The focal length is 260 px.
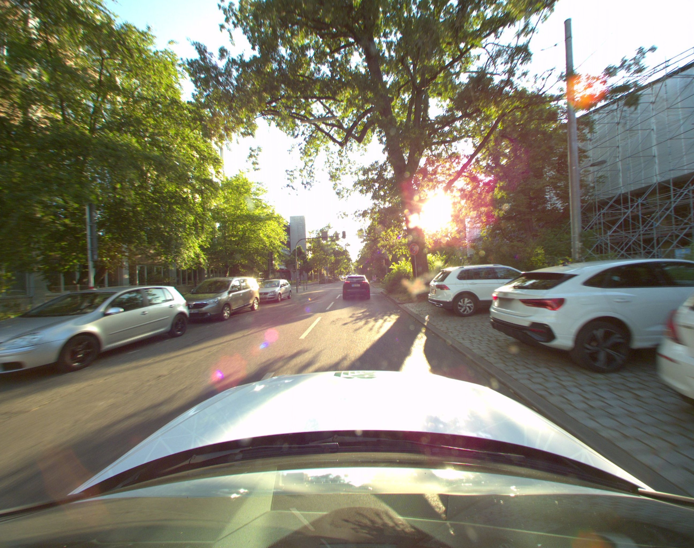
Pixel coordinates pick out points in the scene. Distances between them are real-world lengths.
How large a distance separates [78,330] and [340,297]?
48.5 ft

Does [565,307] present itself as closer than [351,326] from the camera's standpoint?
Yes

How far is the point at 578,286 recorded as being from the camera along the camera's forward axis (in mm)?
3941

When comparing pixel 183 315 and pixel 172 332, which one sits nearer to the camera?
pixel 172 332

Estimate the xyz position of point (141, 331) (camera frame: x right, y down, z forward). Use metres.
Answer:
(-4.86, 1.36, 6.00)

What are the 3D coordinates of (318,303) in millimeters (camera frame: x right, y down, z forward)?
(-1851, 1730, 14540)

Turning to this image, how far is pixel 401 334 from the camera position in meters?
6.72

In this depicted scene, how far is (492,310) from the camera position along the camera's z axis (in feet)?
16.2

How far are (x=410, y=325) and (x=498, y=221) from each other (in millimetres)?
25294

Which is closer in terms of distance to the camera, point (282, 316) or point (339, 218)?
point (282, 316)

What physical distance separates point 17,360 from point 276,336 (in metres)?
4.25

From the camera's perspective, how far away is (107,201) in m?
7.46

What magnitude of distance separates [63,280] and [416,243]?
18.7 m

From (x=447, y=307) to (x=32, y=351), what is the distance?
9.35 meters

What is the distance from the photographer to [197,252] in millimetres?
13531

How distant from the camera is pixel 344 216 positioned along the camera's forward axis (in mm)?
14402

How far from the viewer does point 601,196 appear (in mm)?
23906

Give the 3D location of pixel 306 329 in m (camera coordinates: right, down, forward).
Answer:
(-1.29, 1.63, 7.48)

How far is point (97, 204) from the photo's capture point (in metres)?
7.24

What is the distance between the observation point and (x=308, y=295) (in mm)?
22522

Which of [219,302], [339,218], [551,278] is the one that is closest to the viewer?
[551,278]

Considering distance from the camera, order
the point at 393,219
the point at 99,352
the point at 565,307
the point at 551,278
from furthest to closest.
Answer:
the point at 393,219
the point at 99,352
the point at 551,278
the point at 565,307

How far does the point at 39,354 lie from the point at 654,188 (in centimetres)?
3381
